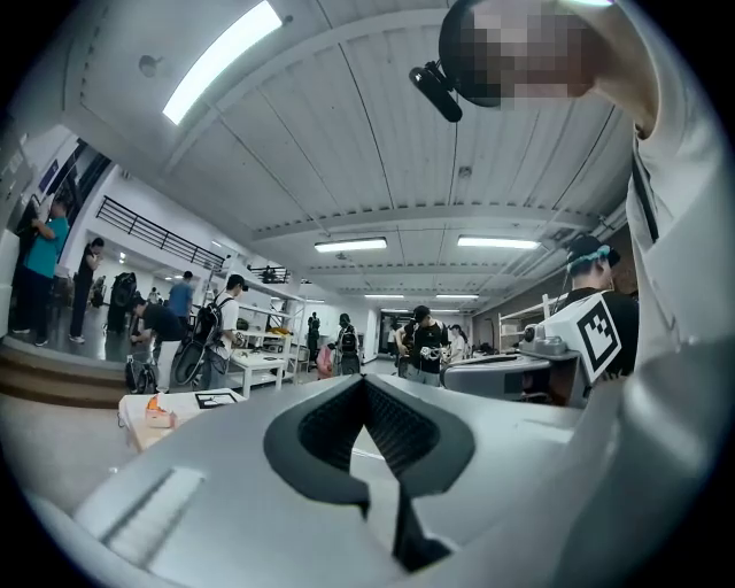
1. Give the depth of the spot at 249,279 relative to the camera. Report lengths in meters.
2.469 meters
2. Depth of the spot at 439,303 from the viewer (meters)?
4.960 meters
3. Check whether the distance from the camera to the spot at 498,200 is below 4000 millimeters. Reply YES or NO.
YES
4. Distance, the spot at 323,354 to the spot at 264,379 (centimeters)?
127.5 centimeters
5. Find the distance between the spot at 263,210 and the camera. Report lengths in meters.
2.398 meters
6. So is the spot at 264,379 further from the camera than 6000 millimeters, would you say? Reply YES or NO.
NO
